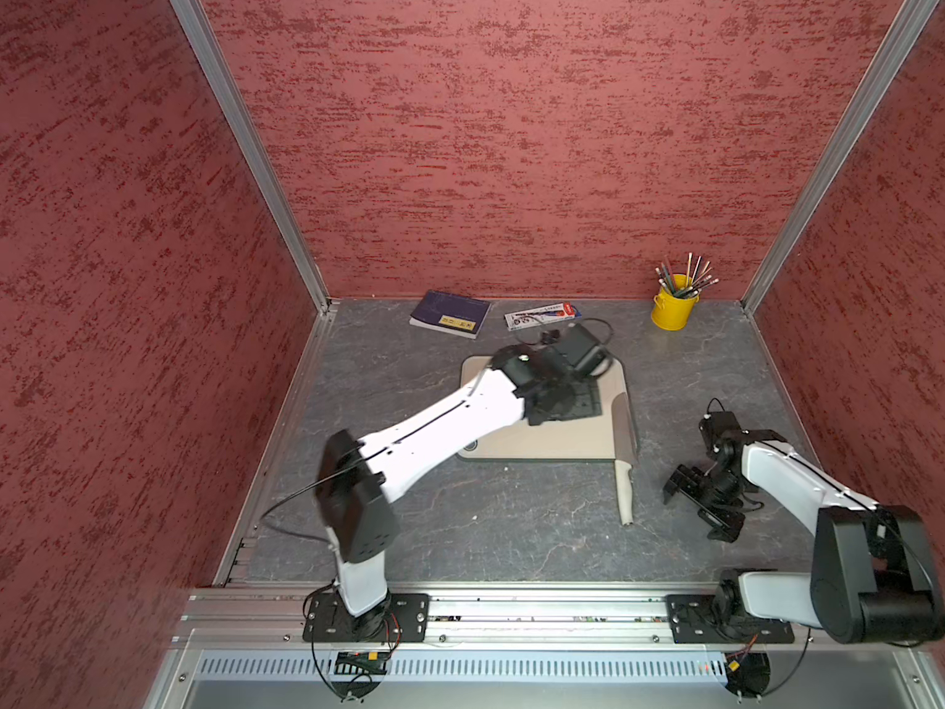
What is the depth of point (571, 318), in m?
1.186
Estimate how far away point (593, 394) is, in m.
0.717
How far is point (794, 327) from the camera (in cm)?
108.7
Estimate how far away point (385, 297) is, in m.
1.266
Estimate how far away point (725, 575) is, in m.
0.699
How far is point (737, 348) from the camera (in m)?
1.151
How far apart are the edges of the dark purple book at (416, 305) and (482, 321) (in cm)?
18.8
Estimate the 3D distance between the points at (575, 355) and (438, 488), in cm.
48.2
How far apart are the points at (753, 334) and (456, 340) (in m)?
0.816
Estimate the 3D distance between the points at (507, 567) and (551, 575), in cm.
8.0
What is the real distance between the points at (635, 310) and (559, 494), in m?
0.563
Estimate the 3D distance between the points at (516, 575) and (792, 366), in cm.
82.1
